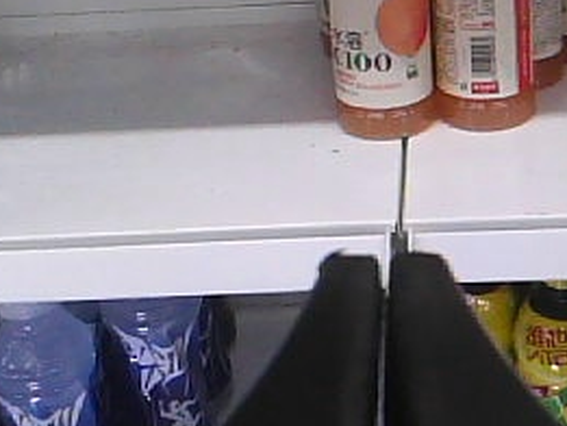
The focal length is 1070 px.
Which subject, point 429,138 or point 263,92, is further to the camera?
point 263,92

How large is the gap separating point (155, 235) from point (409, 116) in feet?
0.574

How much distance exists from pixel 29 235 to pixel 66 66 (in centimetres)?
26.0

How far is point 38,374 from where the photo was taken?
0.740 metres

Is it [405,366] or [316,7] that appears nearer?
[405,366]

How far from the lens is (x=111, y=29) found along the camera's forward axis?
2.961 feet

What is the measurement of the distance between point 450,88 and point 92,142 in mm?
237

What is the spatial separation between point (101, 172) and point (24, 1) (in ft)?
0.957

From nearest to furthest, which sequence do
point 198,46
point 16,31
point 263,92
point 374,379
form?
point 374,379 < point 263,92 < point 198,46 < point 16,31

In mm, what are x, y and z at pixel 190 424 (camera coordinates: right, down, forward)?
(-69, 158, 852)

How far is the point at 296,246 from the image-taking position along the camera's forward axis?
0.589 m

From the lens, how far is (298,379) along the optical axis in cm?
9.1

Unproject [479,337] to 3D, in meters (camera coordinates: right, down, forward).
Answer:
(0.017, 0.011, 0.096)

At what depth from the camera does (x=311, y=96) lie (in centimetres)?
74.5

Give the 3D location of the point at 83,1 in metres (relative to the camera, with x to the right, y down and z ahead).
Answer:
(-0.167, -0.176, 0.897)

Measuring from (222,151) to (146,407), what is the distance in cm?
24.2

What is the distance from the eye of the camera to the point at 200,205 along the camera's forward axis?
2.051 ft

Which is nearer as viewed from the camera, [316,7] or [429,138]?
[429,138]

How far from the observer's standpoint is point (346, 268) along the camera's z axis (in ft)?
0.379

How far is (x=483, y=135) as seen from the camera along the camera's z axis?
0.661 meters

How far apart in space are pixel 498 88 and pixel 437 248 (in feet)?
0.424

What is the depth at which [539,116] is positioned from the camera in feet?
2.217

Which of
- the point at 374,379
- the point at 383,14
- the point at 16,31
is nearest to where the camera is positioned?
the point at 374,379
